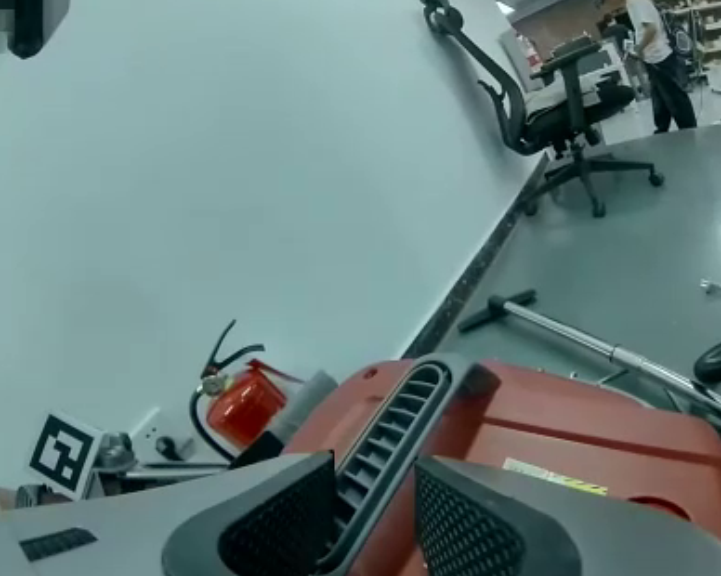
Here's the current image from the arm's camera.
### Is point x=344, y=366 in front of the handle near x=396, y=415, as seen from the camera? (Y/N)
N.

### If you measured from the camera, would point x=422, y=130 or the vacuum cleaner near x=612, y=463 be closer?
The vacuum cleaner near x=612, y=463.

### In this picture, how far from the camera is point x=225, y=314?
About 51.6 cm.

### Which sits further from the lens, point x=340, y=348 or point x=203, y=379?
Point x=340, y=348.

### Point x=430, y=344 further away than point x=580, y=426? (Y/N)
Y.

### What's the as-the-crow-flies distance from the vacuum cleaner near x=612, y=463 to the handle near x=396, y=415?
About 9.7 cm.

